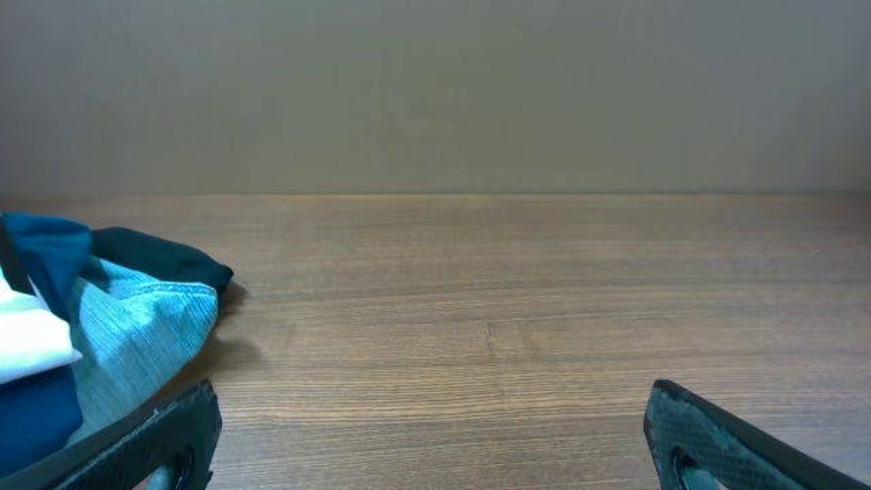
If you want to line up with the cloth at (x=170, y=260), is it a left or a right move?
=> left
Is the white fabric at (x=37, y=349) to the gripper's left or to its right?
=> left
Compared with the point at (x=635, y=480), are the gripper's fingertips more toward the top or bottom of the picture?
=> top
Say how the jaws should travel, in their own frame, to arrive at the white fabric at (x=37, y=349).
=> left: 19.6 cm; down: 6.8 cm; forward: 10.0 cm
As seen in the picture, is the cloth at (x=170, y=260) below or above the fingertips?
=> above
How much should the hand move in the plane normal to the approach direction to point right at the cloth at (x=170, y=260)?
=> left: 23.8 cm; down: 11.3 cm
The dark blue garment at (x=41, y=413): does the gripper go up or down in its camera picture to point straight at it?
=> down
